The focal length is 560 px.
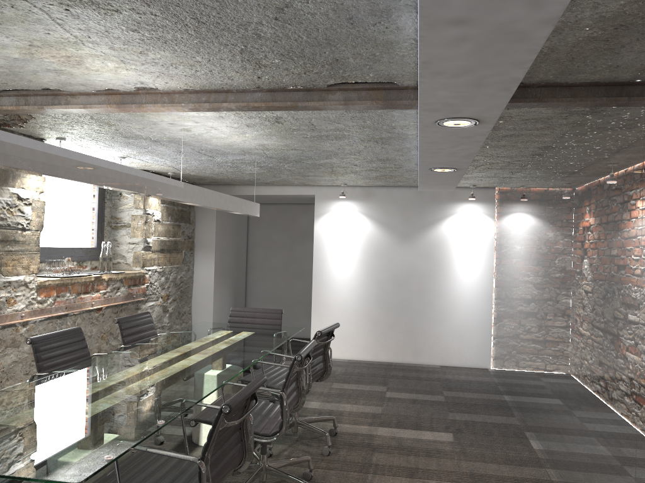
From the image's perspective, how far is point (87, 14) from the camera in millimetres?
1869

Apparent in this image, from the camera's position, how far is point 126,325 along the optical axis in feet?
13.2

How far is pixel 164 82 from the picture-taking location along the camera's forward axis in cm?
264

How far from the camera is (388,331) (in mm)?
6814

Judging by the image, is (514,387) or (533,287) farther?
(514,387)

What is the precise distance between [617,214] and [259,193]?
5087 millimetres

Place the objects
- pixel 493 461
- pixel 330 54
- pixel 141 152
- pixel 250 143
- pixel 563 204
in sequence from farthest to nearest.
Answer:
1. pixel 141 152
2. pixel 250 143
3. pixel 493 461
4. pixel 563 204
5. pixel 330 54

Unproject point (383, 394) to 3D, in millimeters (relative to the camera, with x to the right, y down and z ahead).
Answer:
(585, 1456, 5325)

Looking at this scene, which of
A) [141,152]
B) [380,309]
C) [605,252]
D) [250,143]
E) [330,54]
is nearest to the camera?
[330,54]

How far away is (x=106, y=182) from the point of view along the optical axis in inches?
95.4

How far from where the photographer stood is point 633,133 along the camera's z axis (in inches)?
92.6

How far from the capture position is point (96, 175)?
7.70ft

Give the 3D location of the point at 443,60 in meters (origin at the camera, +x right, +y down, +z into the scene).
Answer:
(0.39, -0.59, 1.81)

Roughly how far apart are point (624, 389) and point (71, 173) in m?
2.44

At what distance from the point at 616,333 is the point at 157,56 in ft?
7.58

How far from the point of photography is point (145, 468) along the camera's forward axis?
2282 mm

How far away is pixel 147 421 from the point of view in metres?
2.12

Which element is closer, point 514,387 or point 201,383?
point 201,383

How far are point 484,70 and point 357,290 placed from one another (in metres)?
5.12

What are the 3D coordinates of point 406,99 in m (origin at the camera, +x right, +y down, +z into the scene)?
(0.39, -0.67, 2.61)

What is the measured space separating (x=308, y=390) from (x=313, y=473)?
0.51m

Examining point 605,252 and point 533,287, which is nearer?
point 605,252

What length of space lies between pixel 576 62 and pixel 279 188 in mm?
5103
